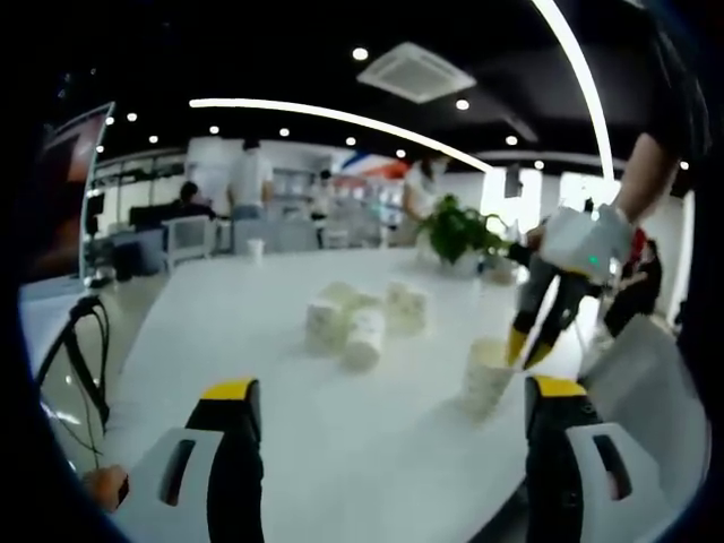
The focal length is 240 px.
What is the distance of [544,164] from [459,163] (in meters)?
2.14

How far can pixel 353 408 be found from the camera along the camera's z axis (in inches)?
10.35

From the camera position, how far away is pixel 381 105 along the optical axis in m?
3.33

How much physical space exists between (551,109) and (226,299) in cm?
406.4

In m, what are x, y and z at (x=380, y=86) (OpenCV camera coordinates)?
(-0.072, -2.158, 2.092)

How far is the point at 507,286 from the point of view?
34.57 inches

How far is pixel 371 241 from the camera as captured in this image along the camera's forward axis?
298.1 cm

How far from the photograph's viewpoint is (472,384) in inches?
10.06

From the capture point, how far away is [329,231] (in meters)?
2.95

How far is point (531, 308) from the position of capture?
22.5 cm

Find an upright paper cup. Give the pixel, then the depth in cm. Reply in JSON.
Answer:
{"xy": [487, 376], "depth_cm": 24.0}

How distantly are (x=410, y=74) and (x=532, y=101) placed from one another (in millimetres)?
1860

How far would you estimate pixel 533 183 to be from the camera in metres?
4.32

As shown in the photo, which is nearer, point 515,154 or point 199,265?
point 199,265

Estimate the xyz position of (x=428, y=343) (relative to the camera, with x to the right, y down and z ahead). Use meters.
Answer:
(0.077, 0.123, 0.436)

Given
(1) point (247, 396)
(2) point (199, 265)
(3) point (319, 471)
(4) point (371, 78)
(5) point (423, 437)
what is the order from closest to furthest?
(1) point (247, 396)
(3) point (319, 471)
(5) point (423, 437)
(2) point (199, 265)
(4) point (371, 78)

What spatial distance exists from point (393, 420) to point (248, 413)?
226 mm

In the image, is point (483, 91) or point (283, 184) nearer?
point (483, 91)

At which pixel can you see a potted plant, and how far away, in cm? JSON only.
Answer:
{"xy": [456, 231], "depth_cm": 85.5}

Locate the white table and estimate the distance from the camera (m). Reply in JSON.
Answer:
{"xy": [227, 338], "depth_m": 0.360}
